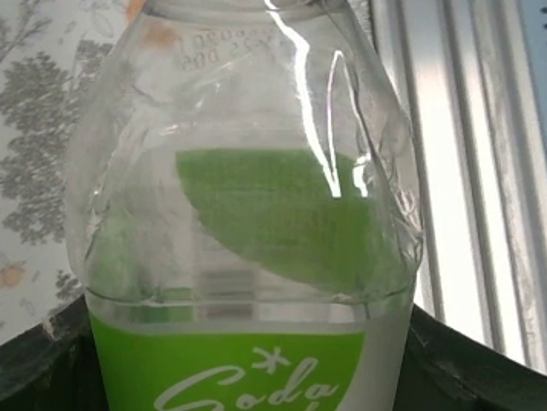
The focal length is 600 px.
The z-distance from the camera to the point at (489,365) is 3 inches.
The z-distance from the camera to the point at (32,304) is 13 inches.
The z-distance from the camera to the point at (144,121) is 3 inches.
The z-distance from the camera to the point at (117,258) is 3 inches.
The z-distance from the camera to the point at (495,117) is 14 inches.
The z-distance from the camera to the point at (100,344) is 4 inches.
